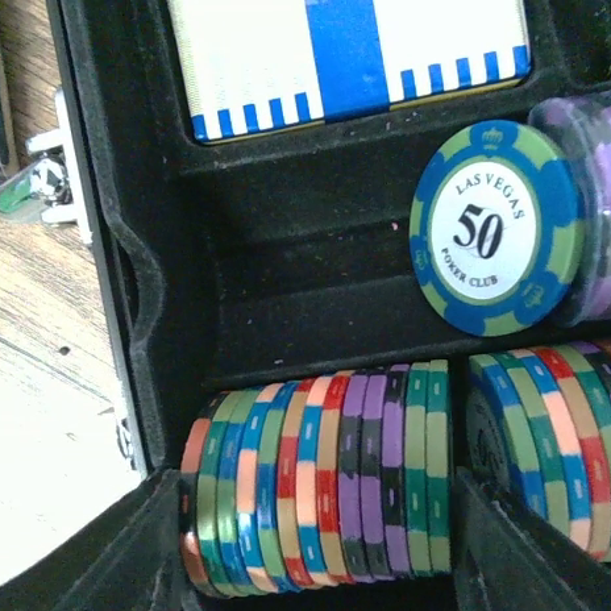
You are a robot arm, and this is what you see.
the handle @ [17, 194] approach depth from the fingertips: 3.8 cm.
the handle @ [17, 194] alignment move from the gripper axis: 6.5 cm left / 4.9 cm up.
